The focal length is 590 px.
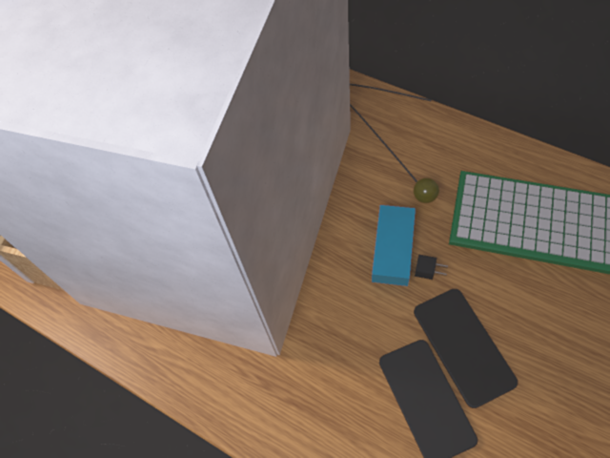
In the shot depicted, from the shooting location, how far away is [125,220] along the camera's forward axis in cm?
54.4

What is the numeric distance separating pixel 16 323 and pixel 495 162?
1318mm

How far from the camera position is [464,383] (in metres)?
0.785

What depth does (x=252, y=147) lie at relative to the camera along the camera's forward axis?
520 mm

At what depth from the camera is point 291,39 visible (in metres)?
0.564

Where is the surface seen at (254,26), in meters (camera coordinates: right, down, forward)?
(-0.042, -0.166, 0.482)

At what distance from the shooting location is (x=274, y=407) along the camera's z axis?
2.619ft

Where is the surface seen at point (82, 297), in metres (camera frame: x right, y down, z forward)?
(-0.322, 0.098, 0.852)

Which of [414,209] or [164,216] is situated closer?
[164,216]

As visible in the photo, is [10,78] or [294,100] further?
[294,100]

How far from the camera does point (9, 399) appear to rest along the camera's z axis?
1.503 metres

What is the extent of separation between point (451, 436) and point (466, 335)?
0.452 ft

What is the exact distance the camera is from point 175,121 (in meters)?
0.442

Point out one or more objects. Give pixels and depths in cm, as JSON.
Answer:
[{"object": "charger", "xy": [427, 267], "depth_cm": 85.1}, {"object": "ball", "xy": [426, 190], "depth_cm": 89.7}, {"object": "phone", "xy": [465, 348], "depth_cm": 80.7}]

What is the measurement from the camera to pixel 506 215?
2.916 ft

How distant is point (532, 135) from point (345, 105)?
1.044 meters

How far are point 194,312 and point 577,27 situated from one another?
1.756 metres

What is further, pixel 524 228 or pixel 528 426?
pixel 524 228
